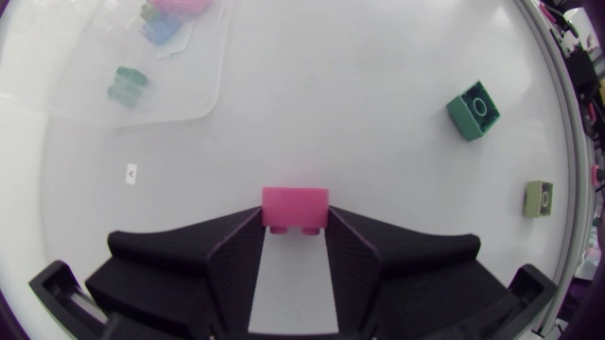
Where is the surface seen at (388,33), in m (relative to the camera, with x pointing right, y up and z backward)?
(0.077, 0.098, -0.142)

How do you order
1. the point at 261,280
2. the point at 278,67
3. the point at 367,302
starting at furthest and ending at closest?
the point at 278,67 → the point at 261,280 → the point at 367,302

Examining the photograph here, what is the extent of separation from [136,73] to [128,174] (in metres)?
0.10

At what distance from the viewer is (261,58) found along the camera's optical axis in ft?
0.50

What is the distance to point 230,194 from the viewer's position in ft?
0.45

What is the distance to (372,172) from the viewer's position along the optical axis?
0.418ft

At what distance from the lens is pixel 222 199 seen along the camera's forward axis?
13.7cm

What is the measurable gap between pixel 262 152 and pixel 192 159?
0.179 ft

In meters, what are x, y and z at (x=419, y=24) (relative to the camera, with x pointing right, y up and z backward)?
(0.112, 0.116, -0.140)

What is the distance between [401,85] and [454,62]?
0.07 metres

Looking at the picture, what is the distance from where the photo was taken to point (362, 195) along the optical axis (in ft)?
0.41

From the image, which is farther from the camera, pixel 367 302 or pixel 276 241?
pixel 276 241

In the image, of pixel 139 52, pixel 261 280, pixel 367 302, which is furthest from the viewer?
pixel 139 52

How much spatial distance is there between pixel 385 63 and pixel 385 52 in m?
0.01

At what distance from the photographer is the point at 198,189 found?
141 mm

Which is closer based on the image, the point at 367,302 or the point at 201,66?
the point at 367,302

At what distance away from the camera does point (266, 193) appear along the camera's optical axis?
99mm

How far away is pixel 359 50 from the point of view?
14.2cm

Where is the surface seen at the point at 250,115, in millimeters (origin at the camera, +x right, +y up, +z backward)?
(-30, 26, -144)

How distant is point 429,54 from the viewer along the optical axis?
135 mm

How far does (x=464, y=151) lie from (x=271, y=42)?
0.17 m

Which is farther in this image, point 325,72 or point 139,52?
point 139,52

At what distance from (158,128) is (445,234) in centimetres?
23.6
